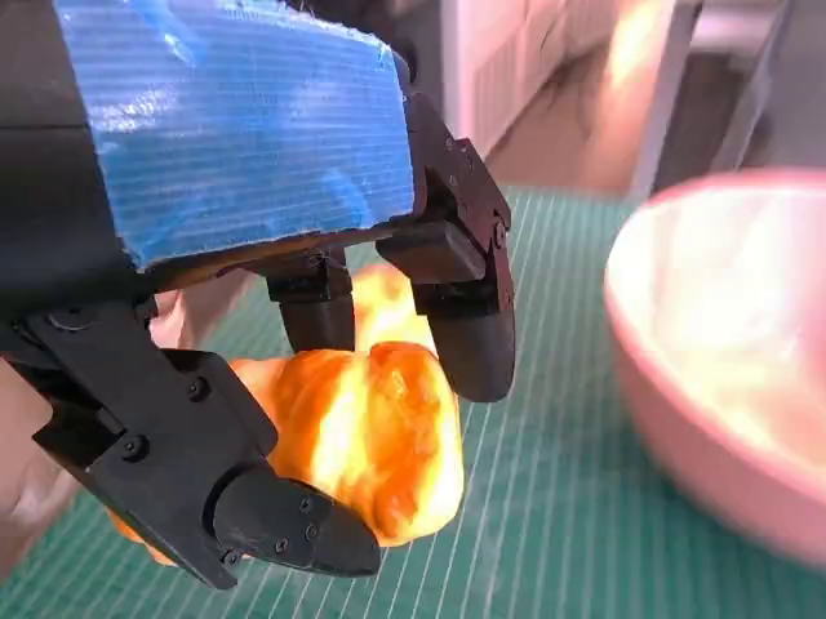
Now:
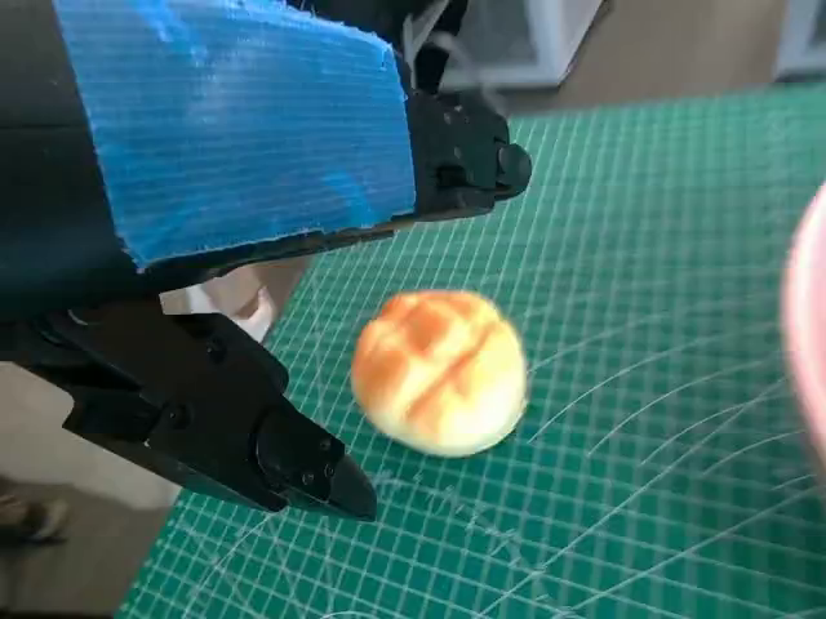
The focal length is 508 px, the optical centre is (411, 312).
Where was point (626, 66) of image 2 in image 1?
[516, 189]
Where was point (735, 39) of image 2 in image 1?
[596, 190]
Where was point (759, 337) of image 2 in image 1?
[602, 343]
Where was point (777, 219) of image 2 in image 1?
hidden
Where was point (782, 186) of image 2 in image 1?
hidden
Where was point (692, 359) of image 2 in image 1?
[561, 352]
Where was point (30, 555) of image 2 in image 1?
out of view
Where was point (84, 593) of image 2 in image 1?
out of view
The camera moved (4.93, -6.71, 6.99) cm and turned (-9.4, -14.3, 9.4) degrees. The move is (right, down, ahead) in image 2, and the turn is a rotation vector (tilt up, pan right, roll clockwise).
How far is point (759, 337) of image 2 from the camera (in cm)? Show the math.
In image 1: (602, 343)
Lens distortion: small
Corrected for the turn = (602, 343) rotated by (9.4, 14.3, -9.4) degrees = (764, 210)
Disparity in y = 210 − 337 = -127 px
Pixels from centre = 210 − 312 = -102 px
Depth = (focal length × move down − pixels from centre × move ahead) / disparity = (508 × (-6.71) − (-102) × 6.99) / (-127) = (-3408.68 − (-712.98)) / (-127) = -2695.7 / (-127) = 21.2 cm
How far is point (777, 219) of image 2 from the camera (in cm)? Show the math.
In image 1: hidden, so can't triangulate
Depth ≈ 24.1 cm
